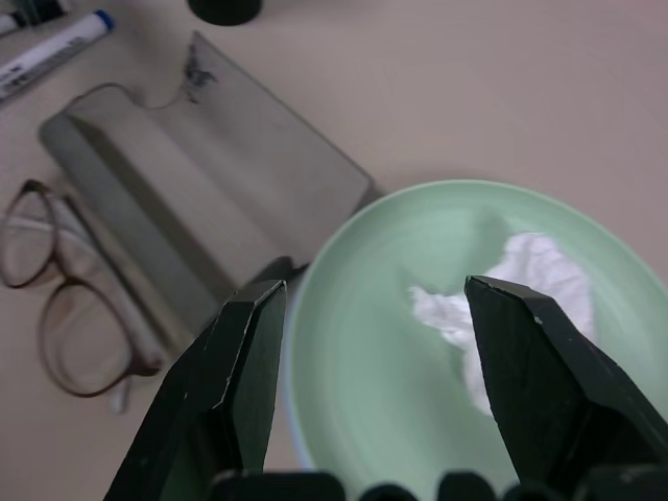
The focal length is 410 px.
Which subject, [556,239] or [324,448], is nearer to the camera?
[324,448]

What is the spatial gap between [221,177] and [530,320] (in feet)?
0.66

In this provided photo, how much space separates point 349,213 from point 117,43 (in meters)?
0.20

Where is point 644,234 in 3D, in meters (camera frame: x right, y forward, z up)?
(0.177, 0.229, 0.009)

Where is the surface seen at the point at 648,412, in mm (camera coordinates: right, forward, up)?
(46, 59, -24)

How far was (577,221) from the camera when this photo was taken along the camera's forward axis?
21.9 centimetres

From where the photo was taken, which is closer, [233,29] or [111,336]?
[111,336]

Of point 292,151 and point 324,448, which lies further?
point 292,151

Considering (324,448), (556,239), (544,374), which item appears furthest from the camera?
(556,239)

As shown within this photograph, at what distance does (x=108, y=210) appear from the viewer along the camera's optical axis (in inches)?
8.37

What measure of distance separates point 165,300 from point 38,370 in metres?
0.07

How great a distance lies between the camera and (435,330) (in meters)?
0.21

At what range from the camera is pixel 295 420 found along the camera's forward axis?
170mm

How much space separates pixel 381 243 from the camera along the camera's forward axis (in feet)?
0.70

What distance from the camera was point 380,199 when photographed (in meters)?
0.21

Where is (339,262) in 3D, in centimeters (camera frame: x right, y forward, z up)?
(0.5, 20.5, -0.6)

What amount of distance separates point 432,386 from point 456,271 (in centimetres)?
6.1

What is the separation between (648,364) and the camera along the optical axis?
20.3 cm

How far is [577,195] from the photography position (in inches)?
9.56

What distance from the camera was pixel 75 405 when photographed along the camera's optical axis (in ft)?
0.61

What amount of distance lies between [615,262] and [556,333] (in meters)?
0.19

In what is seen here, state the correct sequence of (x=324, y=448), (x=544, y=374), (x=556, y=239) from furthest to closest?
(x=556, y=239)
(x=324, y=448)
(x=544, y=374)

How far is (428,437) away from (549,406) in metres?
0.14
